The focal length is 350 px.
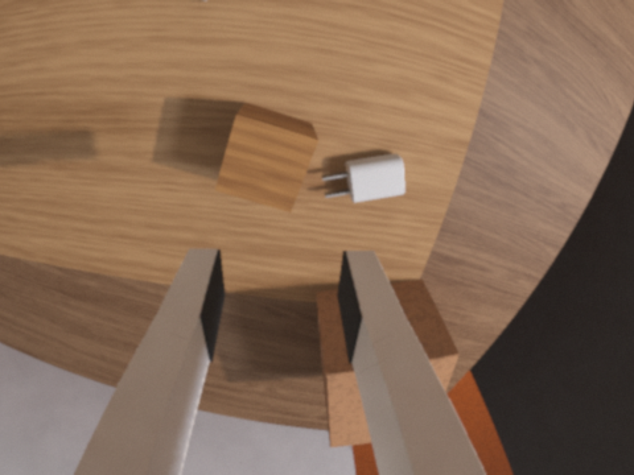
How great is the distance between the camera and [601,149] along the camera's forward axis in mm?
239

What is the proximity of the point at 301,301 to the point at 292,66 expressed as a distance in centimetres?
18.4

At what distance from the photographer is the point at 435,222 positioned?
0.261 metres

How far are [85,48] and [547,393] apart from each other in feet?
2.283

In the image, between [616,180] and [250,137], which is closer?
[250,137]

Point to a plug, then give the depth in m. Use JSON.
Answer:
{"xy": [371, 178], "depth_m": 0.221}

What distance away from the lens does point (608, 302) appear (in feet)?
1.256

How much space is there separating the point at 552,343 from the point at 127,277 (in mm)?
598

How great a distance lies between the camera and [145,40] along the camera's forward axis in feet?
0.576

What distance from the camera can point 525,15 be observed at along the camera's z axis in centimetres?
18.3

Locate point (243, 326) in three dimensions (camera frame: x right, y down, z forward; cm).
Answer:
(-6.5, 8.0, 30.1)

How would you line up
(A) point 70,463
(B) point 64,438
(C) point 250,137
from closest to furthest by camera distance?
(C) point 250,137 → (A) point 70,463 → (B) point 64,438

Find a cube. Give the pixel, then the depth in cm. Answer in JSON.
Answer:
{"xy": [267, 157], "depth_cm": 18.0}

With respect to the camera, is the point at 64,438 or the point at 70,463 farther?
the point at 64,438

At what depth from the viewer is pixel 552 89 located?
0.211 meters

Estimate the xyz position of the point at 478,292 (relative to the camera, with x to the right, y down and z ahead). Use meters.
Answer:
(0.154, 0.051, 0.305)

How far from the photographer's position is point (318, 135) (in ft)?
0.722

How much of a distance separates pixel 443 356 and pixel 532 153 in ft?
0.563

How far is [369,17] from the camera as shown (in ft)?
0.602
